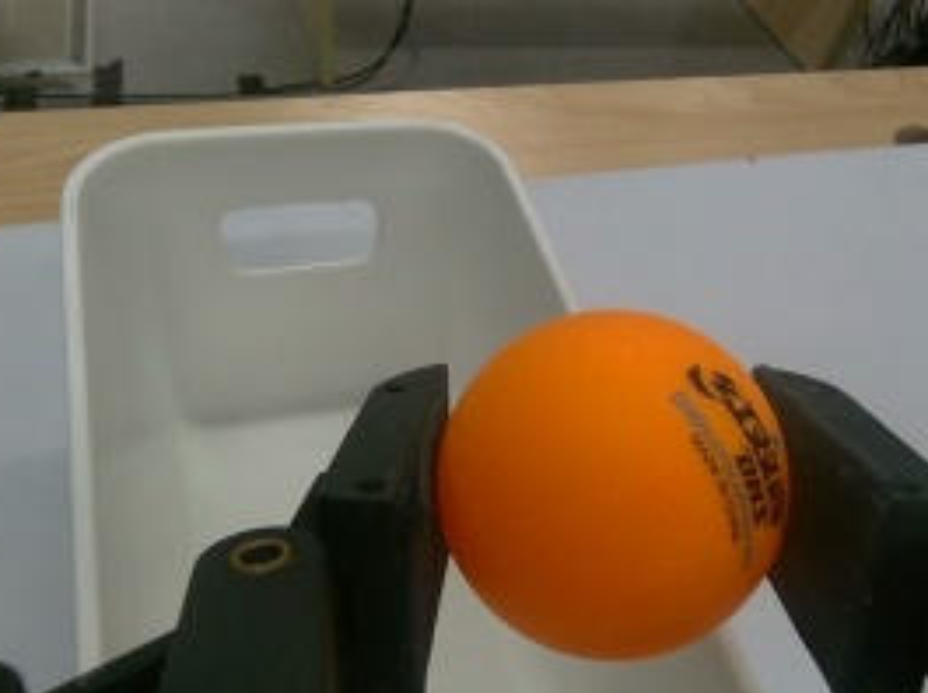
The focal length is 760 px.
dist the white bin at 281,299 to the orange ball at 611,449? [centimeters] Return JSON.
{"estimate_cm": 16.3}
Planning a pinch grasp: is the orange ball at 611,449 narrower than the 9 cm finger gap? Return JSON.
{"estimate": true}
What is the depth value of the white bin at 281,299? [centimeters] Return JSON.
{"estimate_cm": 21.9}
